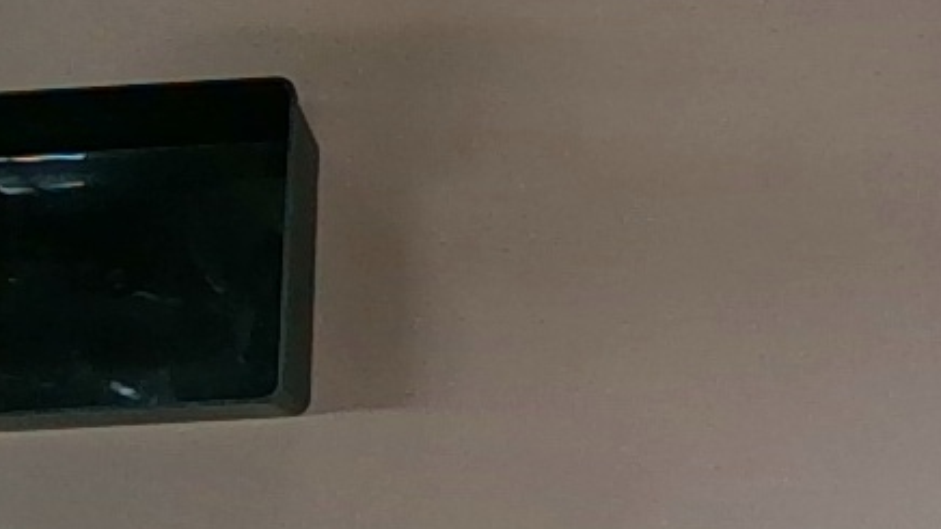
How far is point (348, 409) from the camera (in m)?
1.06
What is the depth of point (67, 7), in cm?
116.9
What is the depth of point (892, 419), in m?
1.06
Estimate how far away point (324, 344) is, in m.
1.07
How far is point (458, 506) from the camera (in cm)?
103.8
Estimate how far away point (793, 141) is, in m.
1.13
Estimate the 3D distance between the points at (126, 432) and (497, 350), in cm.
28.1
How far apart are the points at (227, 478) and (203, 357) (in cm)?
9.4
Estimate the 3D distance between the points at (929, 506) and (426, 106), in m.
0.51
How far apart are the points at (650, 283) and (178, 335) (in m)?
0.36
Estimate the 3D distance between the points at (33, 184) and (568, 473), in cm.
48.7
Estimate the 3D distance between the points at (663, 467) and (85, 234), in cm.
48.8
